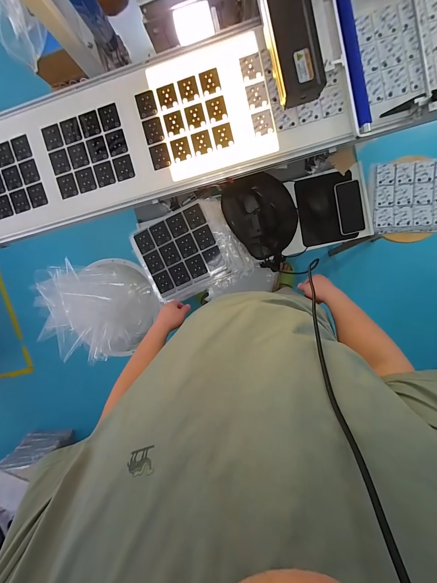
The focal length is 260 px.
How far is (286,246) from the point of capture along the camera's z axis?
0.879 meters

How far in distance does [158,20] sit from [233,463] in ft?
3.447

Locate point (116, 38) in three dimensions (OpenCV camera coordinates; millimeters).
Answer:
(-322, -796, 819)

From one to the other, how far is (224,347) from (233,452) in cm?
15.5

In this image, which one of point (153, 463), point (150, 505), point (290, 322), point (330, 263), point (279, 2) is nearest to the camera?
point (150, 505)

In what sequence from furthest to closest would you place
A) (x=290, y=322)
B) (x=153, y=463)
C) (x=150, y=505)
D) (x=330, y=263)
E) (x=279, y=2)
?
(x=330, y=263) → (x=279, y=2) → (x=290, y=322) → (x=153, y=463) → (x=150, y=505)

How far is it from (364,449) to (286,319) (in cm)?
20.4

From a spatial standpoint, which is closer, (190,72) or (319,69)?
(319,69)

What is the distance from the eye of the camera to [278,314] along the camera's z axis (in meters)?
0.412

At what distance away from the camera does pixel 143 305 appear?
1198mm

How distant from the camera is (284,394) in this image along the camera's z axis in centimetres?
25.8

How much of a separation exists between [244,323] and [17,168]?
0.873 meters

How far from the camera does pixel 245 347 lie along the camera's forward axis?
0.349 m

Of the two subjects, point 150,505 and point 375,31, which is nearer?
point 150,505

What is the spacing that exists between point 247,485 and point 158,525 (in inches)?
2.76

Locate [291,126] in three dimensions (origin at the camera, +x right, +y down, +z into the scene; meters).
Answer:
(0.194, -0.441, 0.696)

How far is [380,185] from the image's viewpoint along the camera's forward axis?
0.890 metres

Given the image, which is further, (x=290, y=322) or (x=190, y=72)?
(x=190, y=72)

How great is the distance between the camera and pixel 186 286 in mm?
846

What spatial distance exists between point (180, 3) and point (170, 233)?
594mm

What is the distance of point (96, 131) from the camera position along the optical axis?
75.7 cm

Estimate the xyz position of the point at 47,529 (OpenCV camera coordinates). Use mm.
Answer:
(-144, 201, 220)

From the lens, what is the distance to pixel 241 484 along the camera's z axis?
0.641ft
